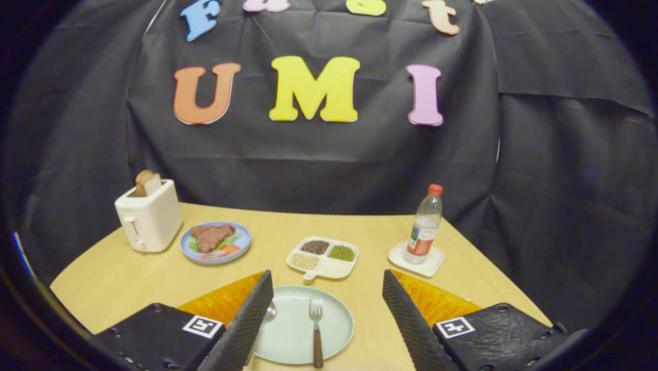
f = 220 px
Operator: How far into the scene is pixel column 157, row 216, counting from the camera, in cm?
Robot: 42.9 cm.
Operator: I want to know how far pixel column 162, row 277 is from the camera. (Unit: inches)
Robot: I'd say 13.9 in.
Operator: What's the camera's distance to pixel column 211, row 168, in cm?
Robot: 84.7 cm or so.
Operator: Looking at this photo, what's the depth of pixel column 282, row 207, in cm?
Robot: Pixel column 282, row 207 sits about 92.5 cm away.
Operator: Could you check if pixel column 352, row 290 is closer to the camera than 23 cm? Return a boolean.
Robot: false
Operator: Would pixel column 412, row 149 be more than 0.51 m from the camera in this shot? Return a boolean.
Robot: true
